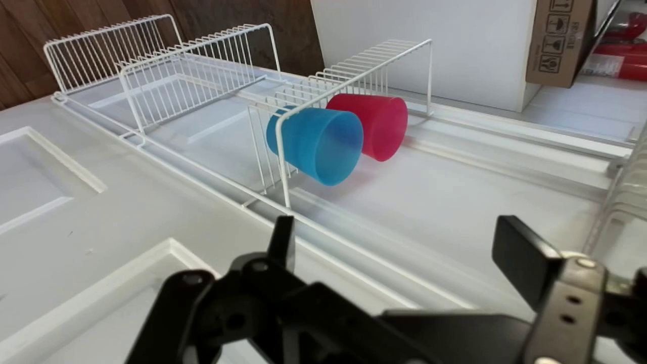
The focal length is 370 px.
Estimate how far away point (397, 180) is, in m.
0.444
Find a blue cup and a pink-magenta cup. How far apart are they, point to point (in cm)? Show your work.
Blue cup: at (316, 144), depth ~ 36.4 cm
Pink-magenta cup: at (376, 124), depth ~ 39.9 cm
Difference in the image plane ~ 6.9 cm
Depth difference = 39.9 - 36.4 = 3.5 cm
Straight-line distance = sqrt(difference in the image plane**2 + depth difference**2) = sqrt(6.9**2 + 3.5**2) = 7.7 cm
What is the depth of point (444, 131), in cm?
51.8
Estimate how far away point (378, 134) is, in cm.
40.8
